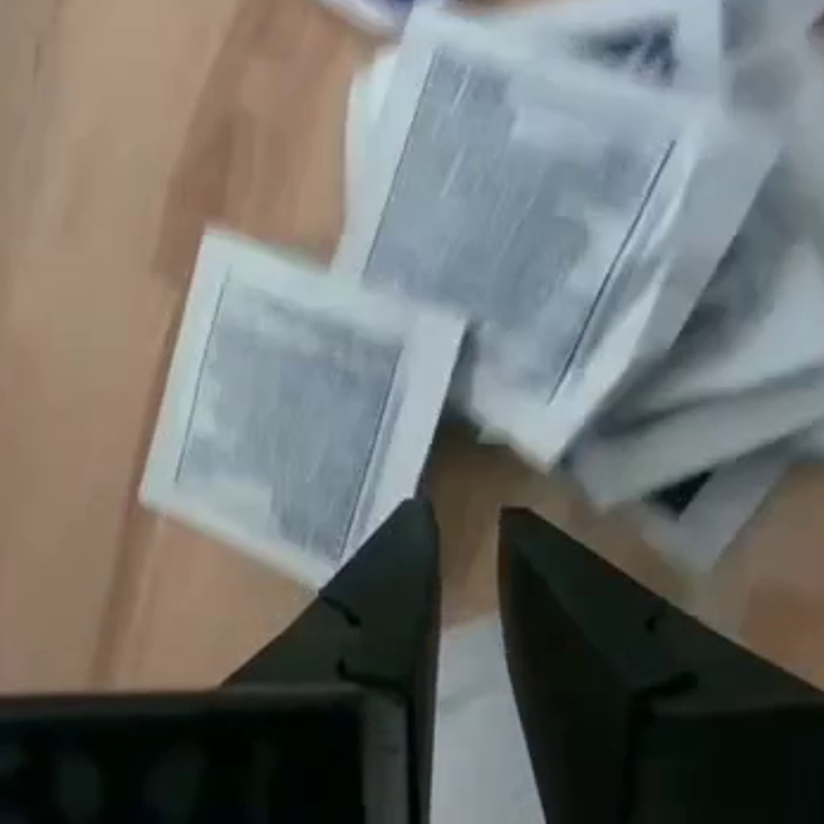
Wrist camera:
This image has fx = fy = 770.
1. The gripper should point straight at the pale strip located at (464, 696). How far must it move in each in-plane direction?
left 0.0 centimeters, then down 2.6 centimeters
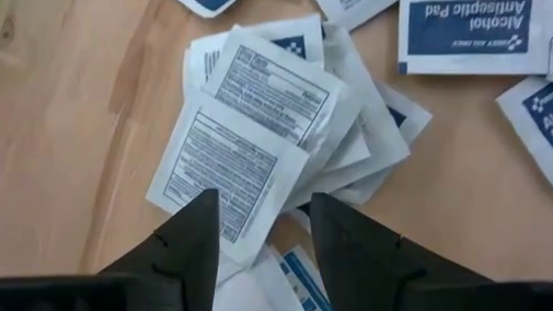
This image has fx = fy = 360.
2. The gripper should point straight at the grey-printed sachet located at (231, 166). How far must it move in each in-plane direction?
left 1.1 centimeters, then up 0.5 centimeters
